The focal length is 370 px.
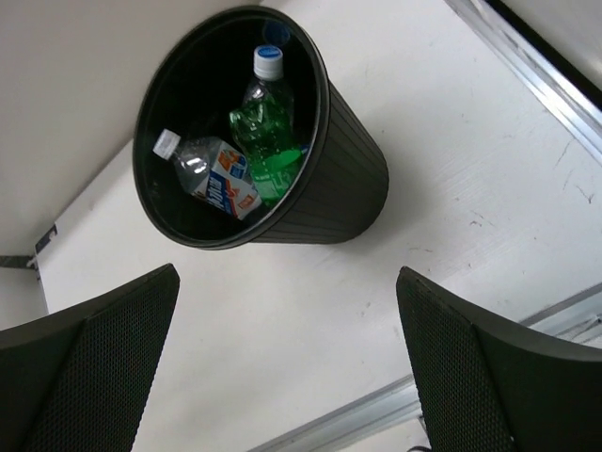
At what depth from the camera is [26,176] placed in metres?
0.80

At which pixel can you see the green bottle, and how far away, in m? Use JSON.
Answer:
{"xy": [265, 125], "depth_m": 0.387}

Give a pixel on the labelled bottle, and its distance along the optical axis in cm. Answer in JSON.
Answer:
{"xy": [222, 184], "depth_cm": 41.8}

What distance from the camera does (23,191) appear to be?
32.62 inches

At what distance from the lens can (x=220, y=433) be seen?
0.63 m

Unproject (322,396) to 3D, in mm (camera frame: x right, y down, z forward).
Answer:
(31, 247, 550)

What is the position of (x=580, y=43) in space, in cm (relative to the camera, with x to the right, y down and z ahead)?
(32.2, -21.6, 42.0)

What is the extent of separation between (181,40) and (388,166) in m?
0.32

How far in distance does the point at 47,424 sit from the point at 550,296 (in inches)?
19.32

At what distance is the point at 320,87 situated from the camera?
0.30m

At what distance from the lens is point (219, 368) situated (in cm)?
65.0

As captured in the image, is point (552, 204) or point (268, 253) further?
point (268, 253)

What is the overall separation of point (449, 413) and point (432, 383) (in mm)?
13

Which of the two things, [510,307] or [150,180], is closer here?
[150,180]

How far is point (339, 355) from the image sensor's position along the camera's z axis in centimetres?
54.4

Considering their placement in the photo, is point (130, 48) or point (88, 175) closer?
point (130, 48)

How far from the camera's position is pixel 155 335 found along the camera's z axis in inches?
5.06

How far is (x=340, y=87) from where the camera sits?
0.59 meters

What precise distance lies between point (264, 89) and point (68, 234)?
2.587 ft
